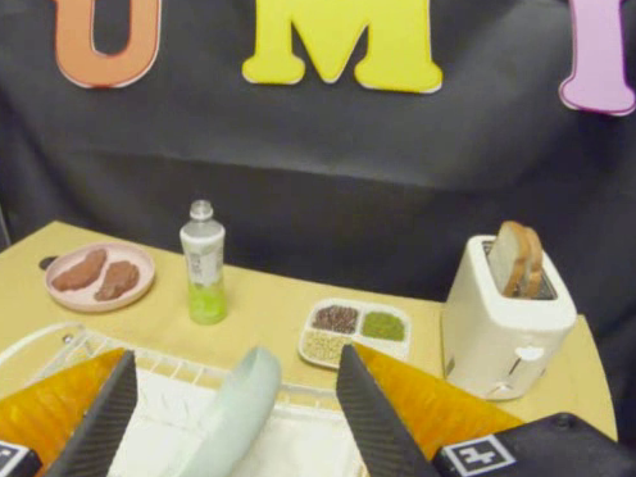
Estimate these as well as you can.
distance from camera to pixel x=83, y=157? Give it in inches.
30.6 in.

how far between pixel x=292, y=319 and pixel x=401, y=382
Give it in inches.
21.0 in.

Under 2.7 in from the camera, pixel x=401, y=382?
No.

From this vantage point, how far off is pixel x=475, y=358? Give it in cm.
46.8 cm.

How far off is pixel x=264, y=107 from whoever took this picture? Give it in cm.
68.1 cm.

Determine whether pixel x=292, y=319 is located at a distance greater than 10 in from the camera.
Yes.

